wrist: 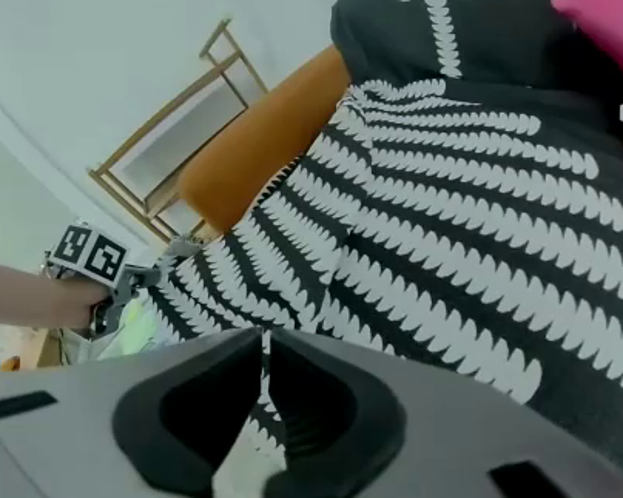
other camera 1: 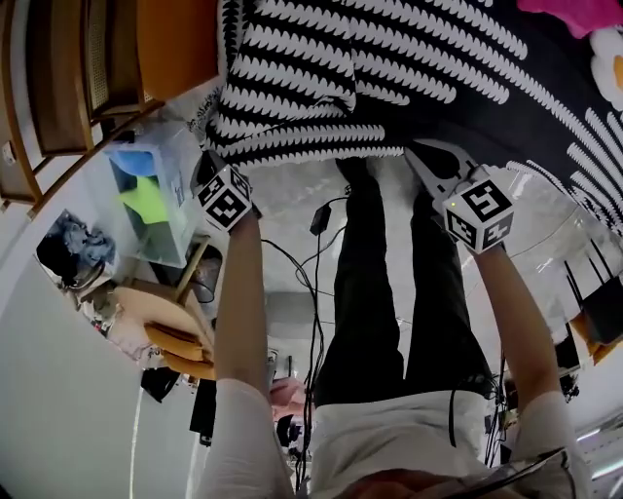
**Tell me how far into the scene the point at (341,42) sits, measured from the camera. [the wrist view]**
48.0cm, roughly.

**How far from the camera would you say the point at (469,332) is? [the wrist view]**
19.7cm.

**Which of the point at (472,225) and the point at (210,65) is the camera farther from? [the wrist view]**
I'd go with the point at (210,65).

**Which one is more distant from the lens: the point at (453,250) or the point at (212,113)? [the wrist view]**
I'd go with the point at (212,113).

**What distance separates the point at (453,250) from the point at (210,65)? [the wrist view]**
It's about 121.8cm.

